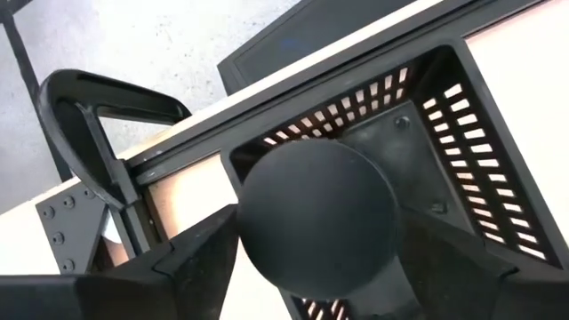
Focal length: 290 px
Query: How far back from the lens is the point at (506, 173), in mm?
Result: Somewhere near 115 millimetres.
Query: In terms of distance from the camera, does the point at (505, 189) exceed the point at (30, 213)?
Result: No
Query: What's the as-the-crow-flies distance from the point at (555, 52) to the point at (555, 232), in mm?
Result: It's about 98 millimetres.
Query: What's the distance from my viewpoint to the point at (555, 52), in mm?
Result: The point at (555, 52) sits about 146 millimetres away.
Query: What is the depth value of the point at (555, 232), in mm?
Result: I'd estimate 106 millimetres.
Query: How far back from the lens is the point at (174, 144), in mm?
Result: Around 184 millimetres.
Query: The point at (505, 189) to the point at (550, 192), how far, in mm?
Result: Just about 55 millimetres.
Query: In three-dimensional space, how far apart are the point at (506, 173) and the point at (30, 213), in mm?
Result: ~336 millimetres
